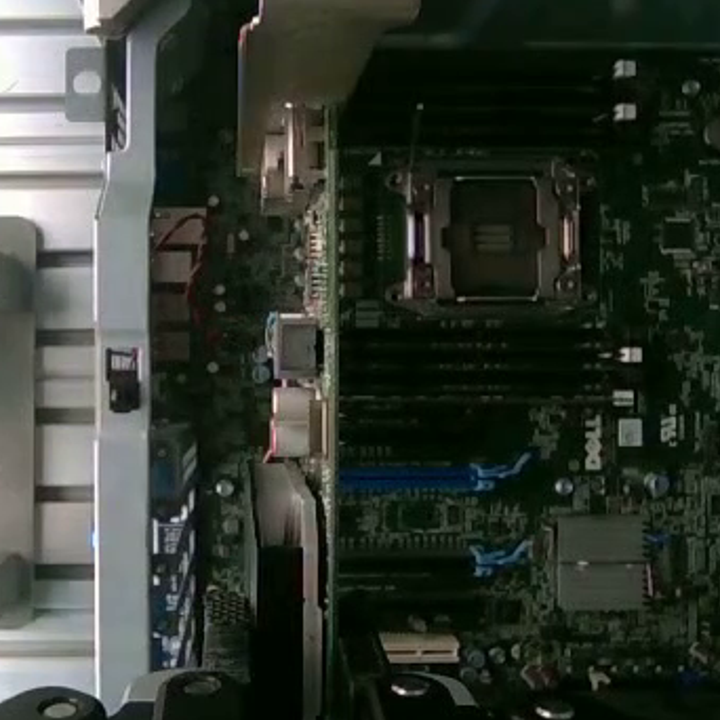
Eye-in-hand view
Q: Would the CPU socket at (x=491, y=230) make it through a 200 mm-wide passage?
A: Yes
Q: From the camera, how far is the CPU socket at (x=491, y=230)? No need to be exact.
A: 0.40 m
